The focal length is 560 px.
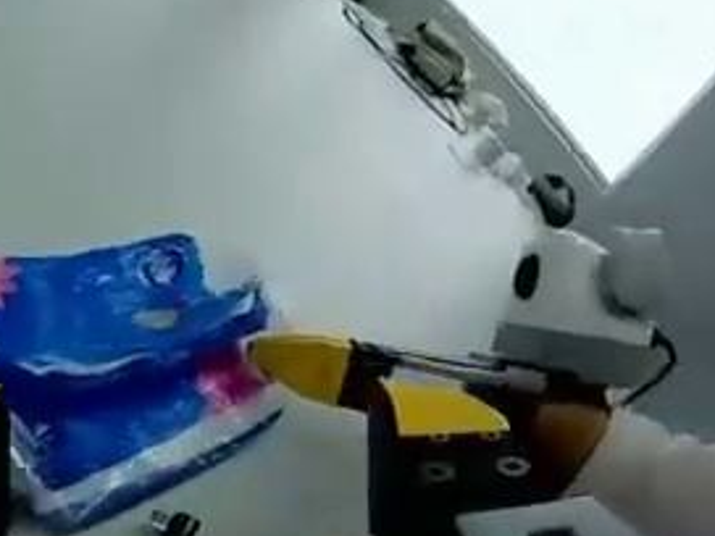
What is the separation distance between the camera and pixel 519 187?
52.83 inches

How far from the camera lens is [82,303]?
206 mm

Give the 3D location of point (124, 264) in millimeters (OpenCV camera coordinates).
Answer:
(-104, 0, 236)

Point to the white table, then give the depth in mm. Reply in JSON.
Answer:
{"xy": [122, 22], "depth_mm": 389}

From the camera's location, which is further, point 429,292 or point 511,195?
point 511,195

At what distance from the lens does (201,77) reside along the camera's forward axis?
0.43 m

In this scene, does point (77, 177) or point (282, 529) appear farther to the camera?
point (77, 177)

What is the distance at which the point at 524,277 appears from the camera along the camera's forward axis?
0.871 ft

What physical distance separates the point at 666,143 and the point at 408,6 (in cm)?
124.5

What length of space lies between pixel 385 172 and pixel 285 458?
42.9cm

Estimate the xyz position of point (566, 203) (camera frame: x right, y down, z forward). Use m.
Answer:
(0.551, -0.137, 1.374)

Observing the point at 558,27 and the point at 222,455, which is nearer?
the point at 222,455

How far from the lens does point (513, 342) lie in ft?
0.88

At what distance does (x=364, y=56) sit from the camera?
0.97 m

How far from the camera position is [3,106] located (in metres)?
0.24

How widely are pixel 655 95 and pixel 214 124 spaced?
2.03 meters

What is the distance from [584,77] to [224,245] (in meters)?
2.08

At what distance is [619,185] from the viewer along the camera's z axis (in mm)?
1973

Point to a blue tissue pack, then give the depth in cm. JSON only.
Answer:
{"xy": [109, 363], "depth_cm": 19.2}
